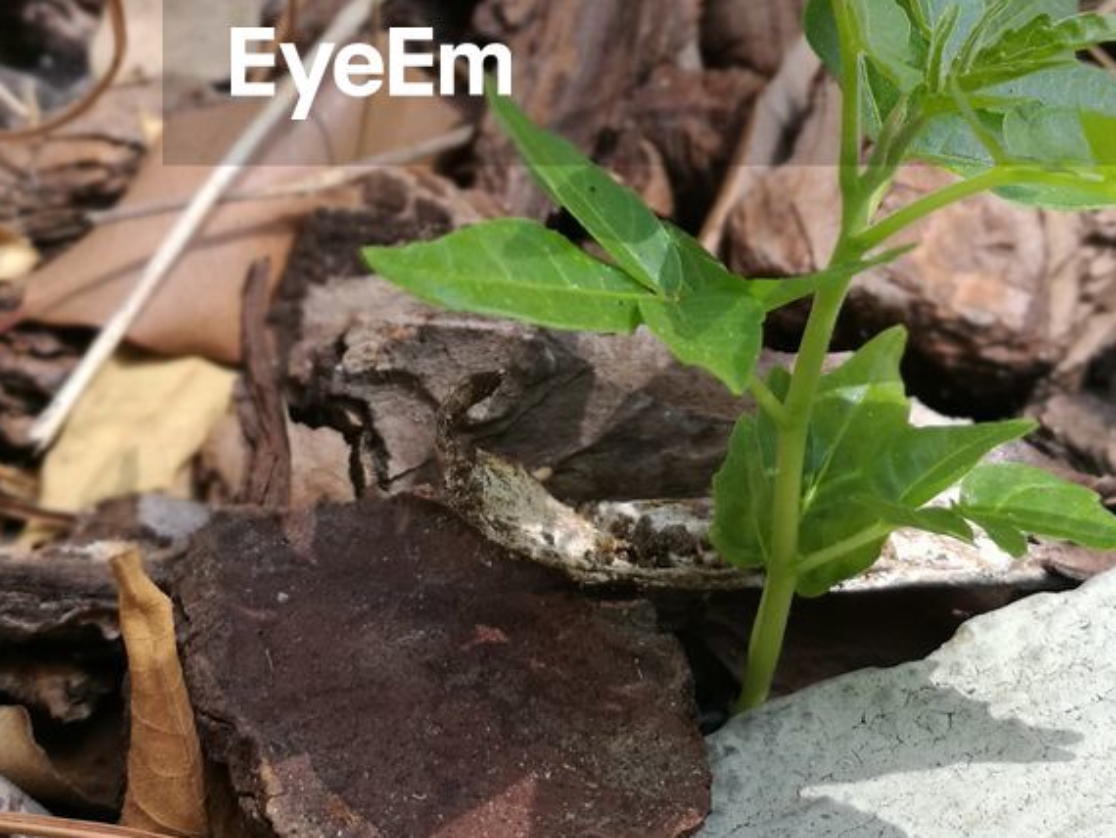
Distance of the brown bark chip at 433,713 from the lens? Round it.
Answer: The brown bark chip at 433,713 sits about 11 inches away.
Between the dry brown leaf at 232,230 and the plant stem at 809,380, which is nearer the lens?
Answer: It looks like the plant stem is nearer.
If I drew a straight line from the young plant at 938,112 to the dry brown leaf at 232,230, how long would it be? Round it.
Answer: Roughly 5 inches.
